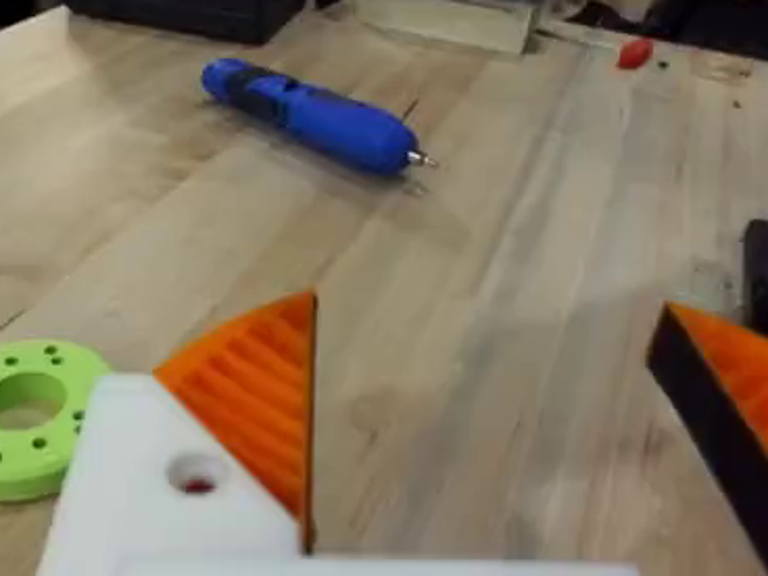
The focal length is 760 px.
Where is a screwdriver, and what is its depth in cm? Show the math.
Location: (341, 126)
Endpoints: (310, 144), (329, 90)
Size in pixels = sqrt((329 - 310)^2 + (144 - 90)^2) = 57 px
Actual size ≈ 4.4 cm
Depth = focal length * actual size / size in pixels = 760 * 4.4 / 57 = 58.7 cm
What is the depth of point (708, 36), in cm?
154.9
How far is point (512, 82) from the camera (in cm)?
74.7
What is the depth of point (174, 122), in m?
0.637
